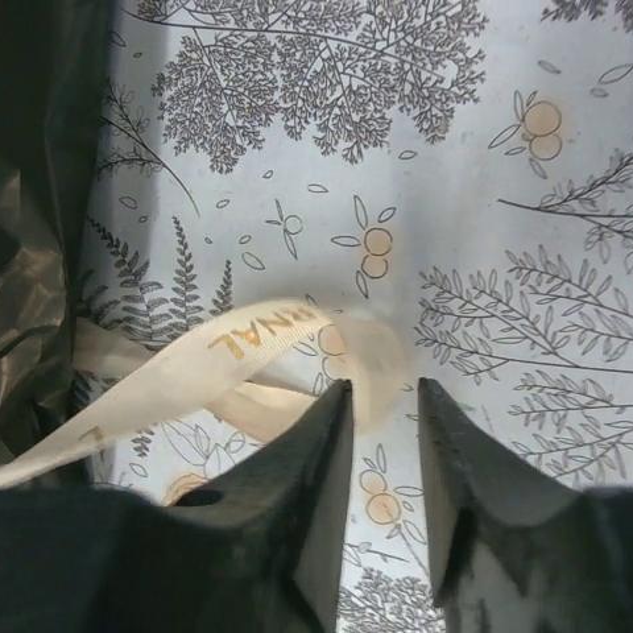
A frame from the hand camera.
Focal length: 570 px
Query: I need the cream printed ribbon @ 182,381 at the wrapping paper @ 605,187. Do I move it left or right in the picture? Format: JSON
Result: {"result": "right"}
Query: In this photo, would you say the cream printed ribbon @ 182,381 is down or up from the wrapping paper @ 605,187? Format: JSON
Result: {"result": "down"}
